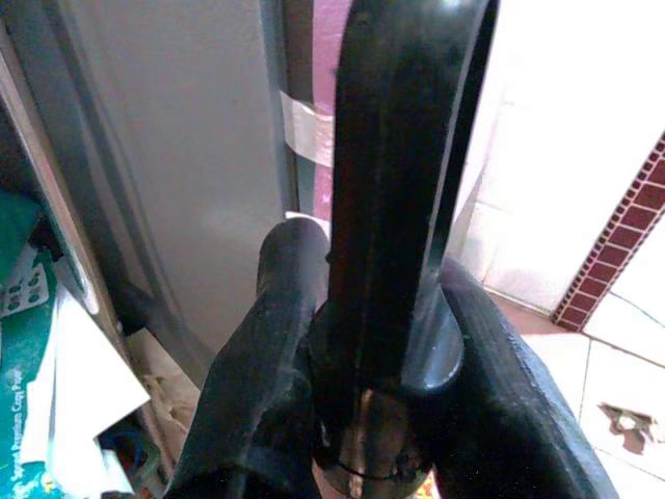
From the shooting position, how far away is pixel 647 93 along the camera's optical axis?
667 mm

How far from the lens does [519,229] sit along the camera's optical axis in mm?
939

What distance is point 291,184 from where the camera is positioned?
265mm

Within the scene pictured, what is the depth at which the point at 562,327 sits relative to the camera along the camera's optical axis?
102.0 cm

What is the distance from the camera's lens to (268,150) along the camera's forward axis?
0.251 meters

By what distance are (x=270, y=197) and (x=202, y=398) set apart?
22.4 centimetres

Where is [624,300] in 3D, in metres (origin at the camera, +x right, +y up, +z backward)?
(0.755, -0.130, -1.098)

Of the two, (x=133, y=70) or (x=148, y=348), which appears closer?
(x=133, y=70)

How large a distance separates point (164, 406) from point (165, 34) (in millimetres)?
541

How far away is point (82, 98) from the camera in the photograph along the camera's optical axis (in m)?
0.325

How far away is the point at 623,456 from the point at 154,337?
871 millimetres

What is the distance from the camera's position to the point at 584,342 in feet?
3.250

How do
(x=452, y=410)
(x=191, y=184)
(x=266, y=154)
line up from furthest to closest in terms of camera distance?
(x=191, y=184) → (x=266, y=154) → (x=452, y=410)

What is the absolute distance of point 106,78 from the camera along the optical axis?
0.296 metres

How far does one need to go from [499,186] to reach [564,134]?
0.167 metres

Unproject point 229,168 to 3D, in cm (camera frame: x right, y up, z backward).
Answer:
(-7.1, 5.5, -28.2)

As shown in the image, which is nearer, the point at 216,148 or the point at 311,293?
the point at 311,293

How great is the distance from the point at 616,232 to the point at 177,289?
81.7 centimetres

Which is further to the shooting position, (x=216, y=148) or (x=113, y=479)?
(x=113, y=479)

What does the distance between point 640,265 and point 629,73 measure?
0.470 meters

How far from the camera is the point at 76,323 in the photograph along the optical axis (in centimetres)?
42.2

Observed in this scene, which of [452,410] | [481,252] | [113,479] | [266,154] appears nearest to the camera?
[452,410]

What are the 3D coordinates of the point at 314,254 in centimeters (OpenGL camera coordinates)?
(-0.4, -0.1, -8.6)
